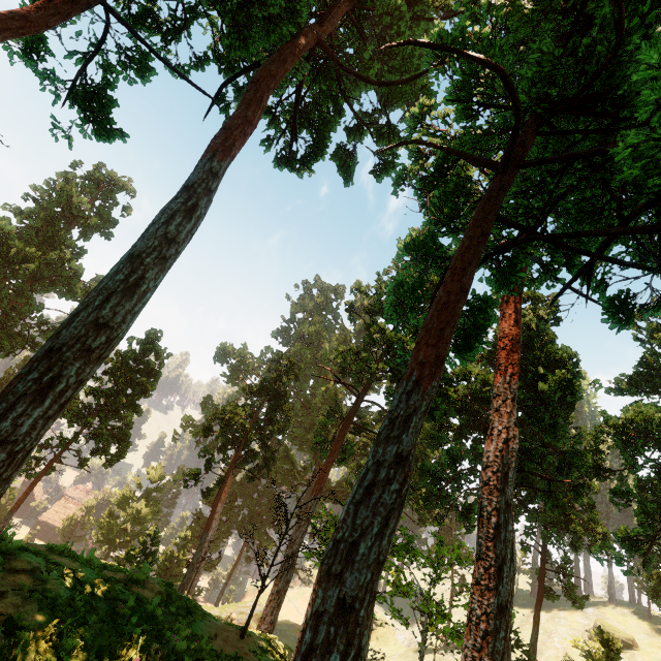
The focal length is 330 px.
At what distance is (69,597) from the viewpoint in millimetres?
6883

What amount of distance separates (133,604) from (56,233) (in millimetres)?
48035

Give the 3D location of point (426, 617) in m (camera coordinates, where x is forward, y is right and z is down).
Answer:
(23.48, 6.79, 20.37)

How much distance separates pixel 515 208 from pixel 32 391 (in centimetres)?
1231

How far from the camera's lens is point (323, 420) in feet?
93.6

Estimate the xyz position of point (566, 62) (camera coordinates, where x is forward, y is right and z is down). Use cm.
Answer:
(781, 558, -634)

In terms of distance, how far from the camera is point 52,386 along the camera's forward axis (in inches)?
244

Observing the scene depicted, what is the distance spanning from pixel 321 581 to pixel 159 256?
7.20m

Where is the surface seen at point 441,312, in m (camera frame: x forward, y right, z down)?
(4.86, 1.63, -0.27)

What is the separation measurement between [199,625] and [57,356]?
10.4m

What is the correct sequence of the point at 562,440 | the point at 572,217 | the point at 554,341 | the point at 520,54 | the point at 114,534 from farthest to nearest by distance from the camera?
the point at 114,534 → the point at 554,341 → the point at 562,440 → the point at 572,217 → the point at 520,54

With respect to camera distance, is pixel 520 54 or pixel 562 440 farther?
pixel 562 440

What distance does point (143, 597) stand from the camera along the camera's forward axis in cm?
937

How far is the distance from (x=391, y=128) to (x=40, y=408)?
68.0ft

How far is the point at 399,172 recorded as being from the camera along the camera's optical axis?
1141cm

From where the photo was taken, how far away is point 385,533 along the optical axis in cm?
326

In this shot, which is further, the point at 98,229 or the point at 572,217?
the point at 98,229

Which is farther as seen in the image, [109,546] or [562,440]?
[109,546]

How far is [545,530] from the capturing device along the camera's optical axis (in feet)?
108

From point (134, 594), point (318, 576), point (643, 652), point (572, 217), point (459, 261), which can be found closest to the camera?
point (318, 576)

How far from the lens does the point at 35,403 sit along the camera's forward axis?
6004 millimetres

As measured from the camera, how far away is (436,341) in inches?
179

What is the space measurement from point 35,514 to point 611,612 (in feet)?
413
